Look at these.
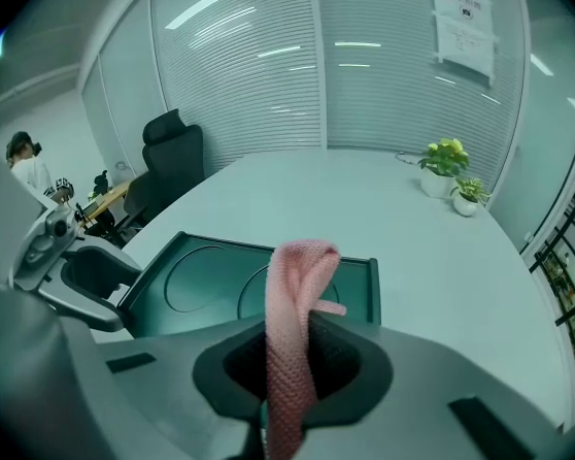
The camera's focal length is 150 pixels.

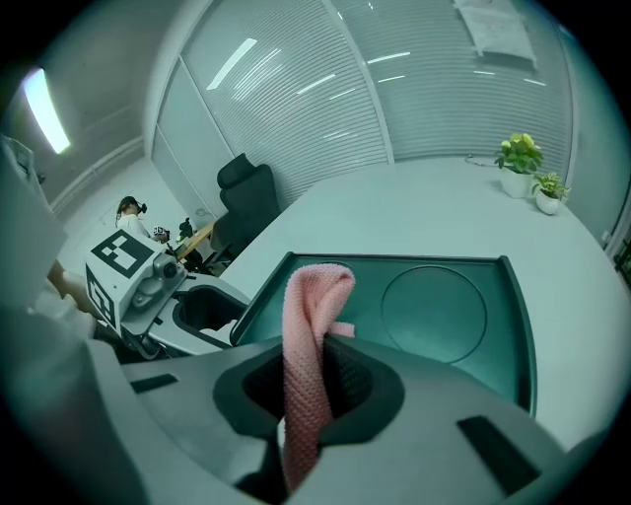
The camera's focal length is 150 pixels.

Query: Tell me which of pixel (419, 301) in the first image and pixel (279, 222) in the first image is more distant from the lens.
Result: Pixel (279, 222) in the first image.
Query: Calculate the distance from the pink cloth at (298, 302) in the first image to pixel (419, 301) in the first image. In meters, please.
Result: ~0.172 m.
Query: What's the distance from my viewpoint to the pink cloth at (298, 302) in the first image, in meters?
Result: ~0.091 m.
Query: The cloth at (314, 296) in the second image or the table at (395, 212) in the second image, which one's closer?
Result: The cloth.
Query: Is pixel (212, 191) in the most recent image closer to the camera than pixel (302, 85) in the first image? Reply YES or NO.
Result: NO.
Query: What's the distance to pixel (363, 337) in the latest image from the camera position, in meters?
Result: ~0.101 m.
